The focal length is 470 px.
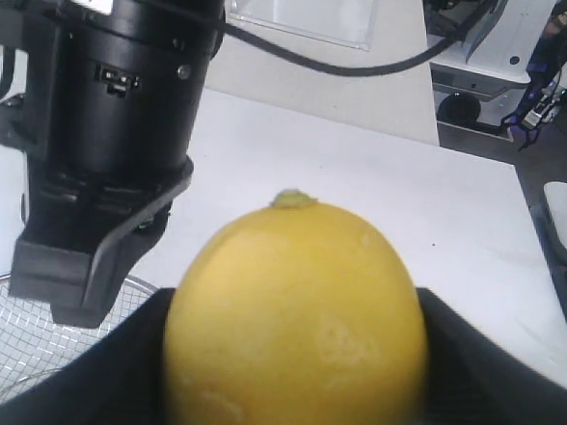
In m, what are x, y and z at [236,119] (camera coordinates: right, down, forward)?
(-0.067, -0.134, 0.676)

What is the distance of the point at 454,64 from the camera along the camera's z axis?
2335 mm

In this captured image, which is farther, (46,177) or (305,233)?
(46,177)

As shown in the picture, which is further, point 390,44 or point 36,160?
point 390,44

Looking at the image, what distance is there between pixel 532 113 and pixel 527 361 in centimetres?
216.4

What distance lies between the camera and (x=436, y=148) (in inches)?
27.04

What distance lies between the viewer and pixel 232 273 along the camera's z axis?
91mm

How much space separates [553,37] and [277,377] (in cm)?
252.0

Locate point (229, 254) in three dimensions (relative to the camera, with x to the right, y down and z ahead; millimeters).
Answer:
(-11, 8, 94)

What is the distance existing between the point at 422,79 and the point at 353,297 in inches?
34.86

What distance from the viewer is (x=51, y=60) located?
16.9cm

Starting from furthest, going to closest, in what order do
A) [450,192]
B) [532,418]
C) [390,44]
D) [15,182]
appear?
[390,44], [450,192], [15,182], [532,418]

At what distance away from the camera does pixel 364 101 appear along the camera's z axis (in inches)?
31.09

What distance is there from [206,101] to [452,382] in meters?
0.661

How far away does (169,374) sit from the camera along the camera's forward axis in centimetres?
9.2

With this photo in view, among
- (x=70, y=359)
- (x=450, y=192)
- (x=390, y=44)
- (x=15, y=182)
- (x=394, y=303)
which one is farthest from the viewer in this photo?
(x=390, y=44)

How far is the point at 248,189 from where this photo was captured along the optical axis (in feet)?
1.805

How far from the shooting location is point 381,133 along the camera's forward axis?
698 mm

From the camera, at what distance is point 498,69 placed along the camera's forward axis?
7.478 ft

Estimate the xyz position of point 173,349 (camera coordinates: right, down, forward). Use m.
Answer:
(-0.021, 0.026, 0.091)

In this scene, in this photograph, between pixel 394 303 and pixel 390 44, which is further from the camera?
pixel 390 44

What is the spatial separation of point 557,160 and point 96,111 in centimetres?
242.8

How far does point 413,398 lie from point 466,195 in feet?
1.850
